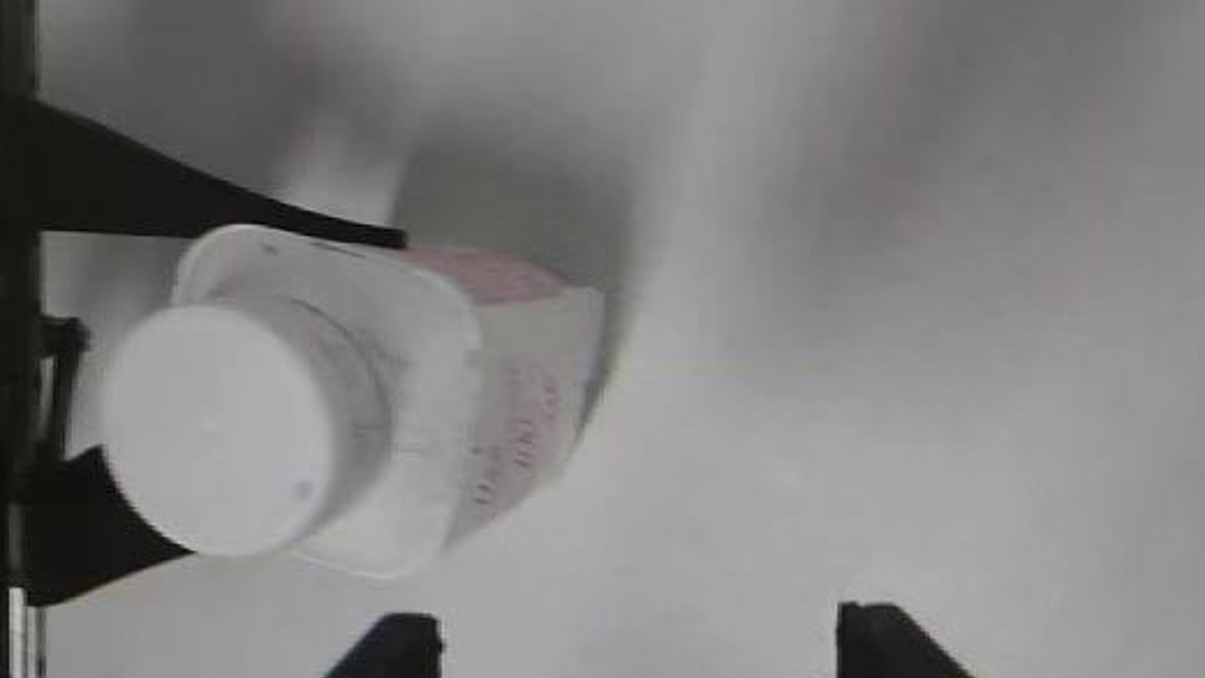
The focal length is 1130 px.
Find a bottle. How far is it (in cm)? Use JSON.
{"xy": [470, 417], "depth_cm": 19.6}
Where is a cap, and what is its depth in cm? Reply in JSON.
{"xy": [223, 422], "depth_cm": 17.0}
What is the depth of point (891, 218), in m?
0.26
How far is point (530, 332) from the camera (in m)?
0.22
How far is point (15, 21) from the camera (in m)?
0.22
